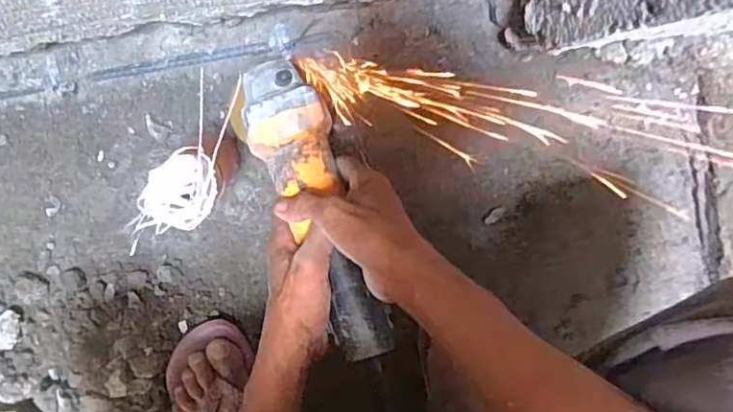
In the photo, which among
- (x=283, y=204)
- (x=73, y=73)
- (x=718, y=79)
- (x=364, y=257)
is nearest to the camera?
(x=364, y=257)

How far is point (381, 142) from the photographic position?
1.940 ft

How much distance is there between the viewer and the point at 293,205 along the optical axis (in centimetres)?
44.2

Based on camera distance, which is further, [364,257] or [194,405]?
[194,405]

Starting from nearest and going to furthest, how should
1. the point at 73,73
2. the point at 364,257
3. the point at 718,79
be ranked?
the point at 364,257, the point at 73,73, the point at 718,79

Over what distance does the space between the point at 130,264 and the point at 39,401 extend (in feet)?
0.577

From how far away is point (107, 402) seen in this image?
1.853 feet

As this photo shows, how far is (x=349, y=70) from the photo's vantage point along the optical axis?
0.559 meters

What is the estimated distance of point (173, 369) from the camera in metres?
0.569

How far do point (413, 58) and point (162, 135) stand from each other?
0.867ft

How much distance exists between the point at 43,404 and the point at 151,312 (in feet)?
0.515

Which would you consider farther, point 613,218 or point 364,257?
point 613,218

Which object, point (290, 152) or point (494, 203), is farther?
point (494, 203)

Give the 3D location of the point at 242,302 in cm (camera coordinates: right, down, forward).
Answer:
(-13.7, 10.5, 60.2)

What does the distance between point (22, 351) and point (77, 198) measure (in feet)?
0.603

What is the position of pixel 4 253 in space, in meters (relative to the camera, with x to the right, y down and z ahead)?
(-0.406, 0.054, 0.572)

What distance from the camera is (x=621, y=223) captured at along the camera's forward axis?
24.74 inches

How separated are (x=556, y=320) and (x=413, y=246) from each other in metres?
0.306

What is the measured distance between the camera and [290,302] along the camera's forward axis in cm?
42.3

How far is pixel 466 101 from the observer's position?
0.556 metres

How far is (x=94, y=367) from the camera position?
0.552m

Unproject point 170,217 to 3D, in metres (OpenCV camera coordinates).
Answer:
(-0.157, 0.009, 0.429)

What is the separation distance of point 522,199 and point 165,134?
370 mm
